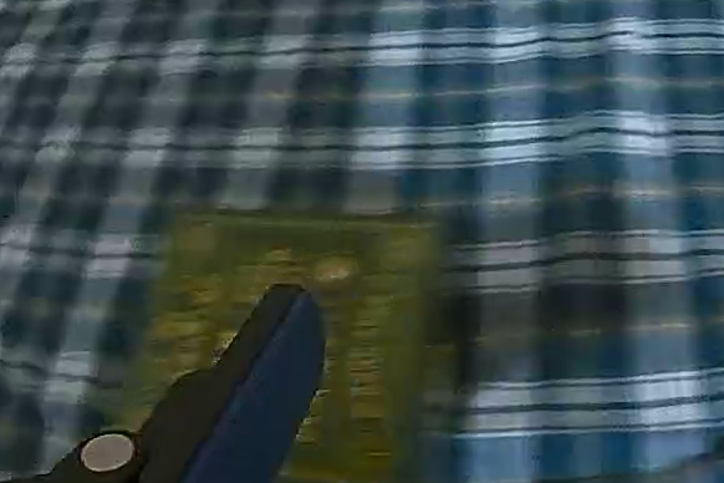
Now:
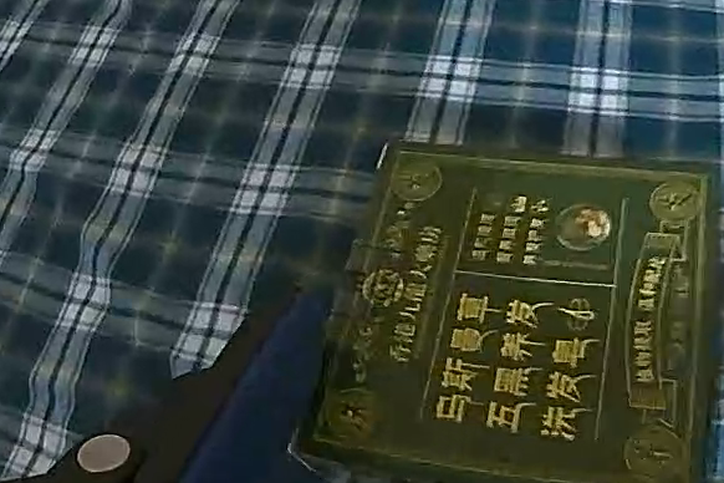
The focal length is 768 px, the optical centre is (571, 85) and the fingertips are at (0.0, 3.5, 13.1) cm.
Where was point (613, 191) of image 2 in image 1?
[348, 240]
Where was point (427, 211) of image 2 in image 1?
[205, 265]
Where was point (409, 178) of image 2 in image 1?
[191, 240]
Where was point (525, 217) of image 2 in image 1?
[288, 265]
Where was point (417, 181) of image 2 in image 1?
[197, 241]
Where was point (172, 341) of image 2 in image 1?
[42, 385]
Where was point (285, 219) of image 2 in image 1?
[125, 280]
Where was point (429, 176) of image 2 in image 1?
[207, 236]
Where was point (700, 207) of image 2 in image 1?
[421, 249]
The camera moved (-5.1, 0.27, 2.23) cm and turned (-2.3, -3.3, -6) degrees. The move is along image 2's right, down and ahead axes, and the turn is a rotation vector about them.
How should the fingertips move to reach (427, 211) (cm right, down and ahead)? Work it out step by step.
Same point in image 1: (205, 265)
Lens distortion: too large to triangulate
Estimated depth: about 13.6 cm
Right of the camera = (x - centre x) * depth / focal length = (427 - 571) * 13.6 / 768 = -2.5 cm
Down from the camera = (y - centre y) * depth / focal length = (211 - 85) * 13.6 / 768 = 2.2 cm
Offset = (right, down, depth) - fingertips = (-2.5, 2.2, 13.6) - (0.0, 3.5, 13.1) = (-2.5, -1.3, 0.5) cm
Would closing now pinch that exact spot? maybe
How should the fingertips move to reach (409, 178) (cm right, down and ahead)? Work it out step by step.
Same point in image 1: (191, 240)
Lens distortion: too large to triangulate
Estimated depth: about 14.1 cm
Right of the camera = (x - centre x) * depth / focal length = (409 - 571) * 14.1 / 768 = -3.0 cm
Down from the camera = (y - centre y) * depth / focal length = (178 - 85) * 14.1 / 768 = 1.7 cm
Offset = (right, down, depth) - fingertips = (-3.0, 1.7, 14.1) - (0.0, 3.5, 13.1) = (-3.0, -1.8, 1.0) cm
Would closing now pinch that exact spot? no
